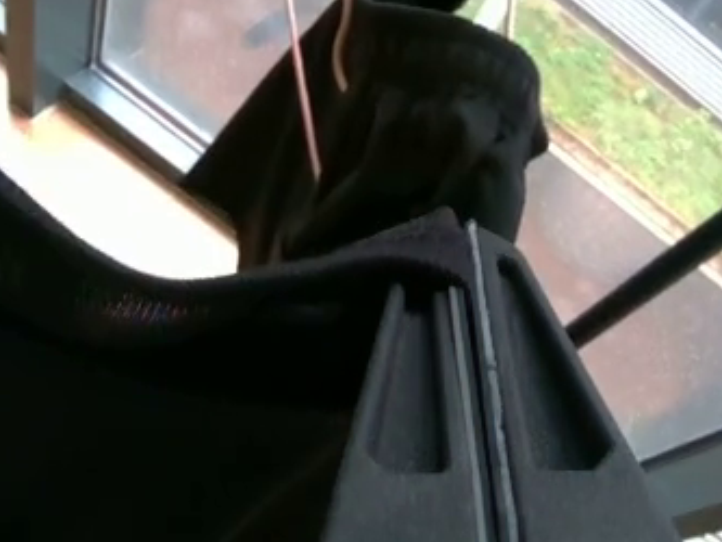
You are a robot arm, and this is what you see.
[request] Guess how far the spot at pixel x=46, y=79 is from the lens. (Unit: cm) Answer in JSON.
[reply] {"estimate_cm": 134.7}
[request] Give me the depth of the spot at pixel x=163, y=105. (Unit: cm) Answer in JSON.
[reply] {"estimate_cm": 145.1}
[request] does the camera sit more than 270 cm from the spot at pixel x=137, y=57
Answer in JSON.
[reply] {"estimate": false}
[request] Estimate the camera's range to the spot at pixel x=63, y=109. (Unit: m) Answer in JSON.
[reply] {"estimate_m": 1.464}
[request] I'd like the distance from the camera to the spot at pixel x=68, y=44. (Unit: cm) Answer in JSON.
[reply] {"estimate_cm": 131.5}
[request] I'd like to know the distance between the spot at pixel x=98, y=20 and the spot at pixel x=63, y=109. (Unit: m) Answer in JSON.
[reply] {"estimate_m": 0.224}
